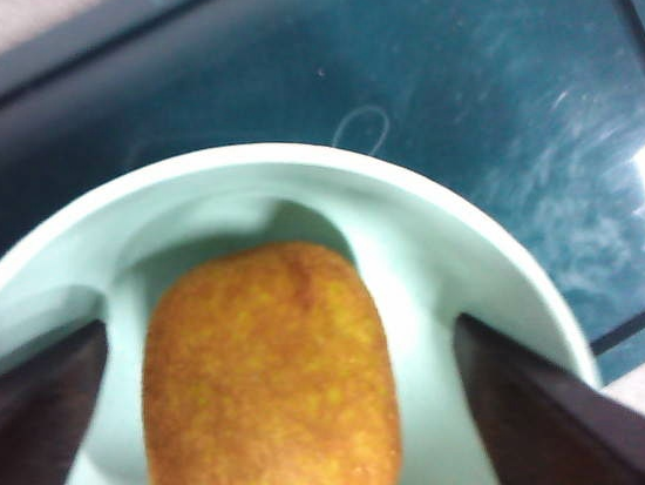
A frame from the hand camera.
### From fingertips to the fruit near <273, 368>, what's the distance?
2.3 cm

